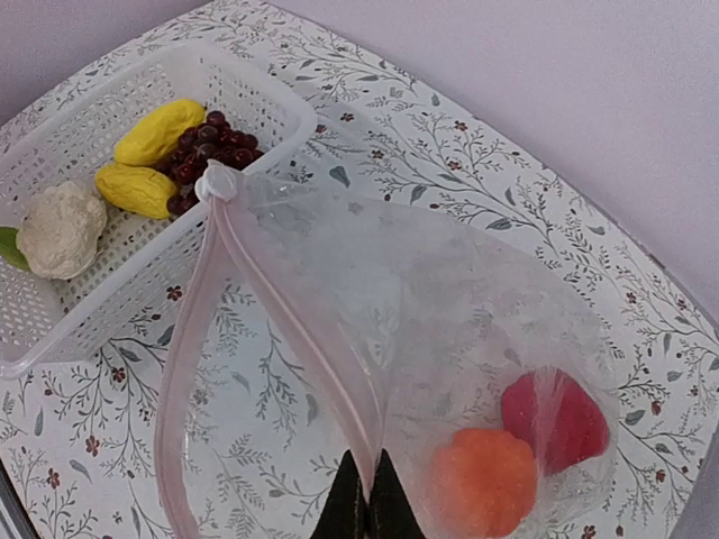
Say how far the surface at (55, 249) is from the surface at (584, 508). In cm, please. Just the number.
54.7

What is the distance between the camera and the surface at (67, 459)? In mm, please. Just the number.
250

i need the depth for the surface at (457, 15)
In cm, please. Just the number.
39.8

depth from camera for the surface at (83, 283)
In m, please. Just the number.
0.330

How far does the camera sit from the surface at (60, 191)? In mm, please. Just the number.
301

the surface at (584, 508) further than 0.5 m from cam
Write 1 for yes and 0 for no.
0

